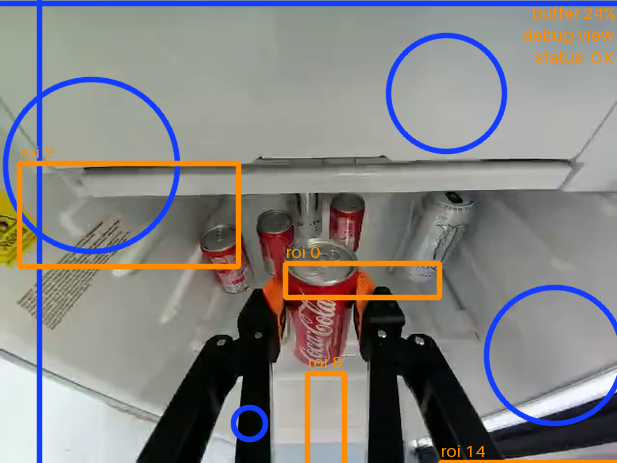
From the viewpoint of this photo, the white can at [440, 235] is 32.2 centimetres away.
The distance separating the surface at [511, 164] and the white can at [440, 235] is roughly 18.5 centimetres.
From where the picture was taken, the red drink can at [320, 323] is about 18.0 centimetres away.
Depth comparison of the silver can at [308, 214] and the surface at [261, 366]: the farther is the silver can at [308, 214].
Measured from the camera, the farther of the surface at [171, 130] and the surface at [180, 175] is the surface at [180, 175].
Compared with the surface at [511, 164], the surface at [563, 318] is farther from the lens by 4.7 centimetres.
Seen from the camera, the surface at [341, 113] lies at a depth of 11.9 centimetres.
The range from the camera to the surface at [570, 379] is 19.0 centimetres.
